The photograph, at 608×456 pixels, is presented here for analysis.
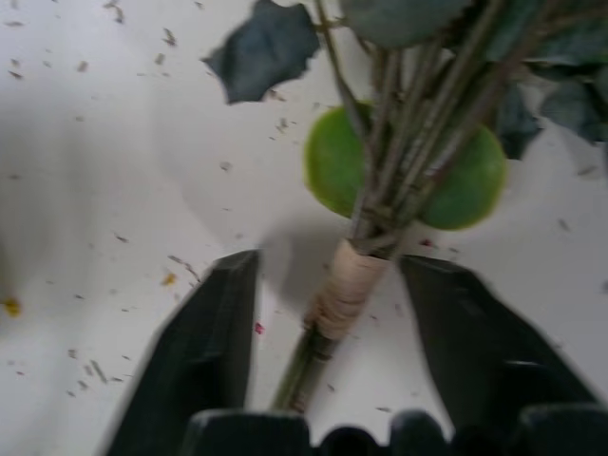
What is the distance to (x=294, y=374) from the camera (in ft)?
0.341

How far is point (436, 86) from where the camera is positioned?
0.249 feet

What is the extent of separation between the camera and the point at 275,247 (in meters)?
0.109

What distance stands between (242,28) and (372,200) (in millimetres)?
43

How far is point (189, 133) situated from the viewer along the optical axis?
0.105 m

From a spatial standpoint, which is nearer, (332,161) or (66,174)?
(332,161)

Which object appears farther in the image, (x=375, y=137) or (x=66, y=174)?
(x=66, y=174)

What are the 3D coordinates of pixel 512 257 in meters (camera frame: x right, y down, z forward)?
(0.058, 0.008, 0.103)

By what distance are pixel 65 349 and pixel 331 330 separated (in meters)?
0.089

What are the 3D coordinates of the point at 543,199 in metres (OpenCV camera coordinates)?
(0.065, -0.007, 0.100)

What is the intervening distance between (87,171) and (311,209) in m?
0.066

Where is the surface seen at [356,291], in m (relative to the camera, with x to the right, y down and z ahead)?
(0.013, 0.015, 0.091)

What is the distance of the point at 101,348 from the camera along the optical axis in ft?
0.392

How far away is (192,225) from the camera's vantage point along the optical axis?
0.362ft

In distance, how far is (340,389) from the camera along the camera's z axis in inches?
4.44

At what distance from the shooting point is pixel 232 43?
70mm

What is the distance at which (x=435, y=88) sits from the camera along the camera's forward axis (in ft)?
0.249

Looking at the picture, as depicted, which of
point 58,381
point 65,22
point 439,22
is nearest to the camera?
point 439,22

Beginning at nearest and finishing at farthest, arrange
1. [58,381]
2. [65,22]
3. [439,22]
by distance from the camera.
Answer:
[439,22] → [65,22] → [58,381]

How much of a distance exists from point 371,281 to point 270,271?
0.033 metres

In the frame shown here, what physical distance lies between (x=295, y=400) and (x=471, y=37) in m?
0.098

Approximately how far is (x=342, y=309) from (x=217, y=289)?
1.26 inches
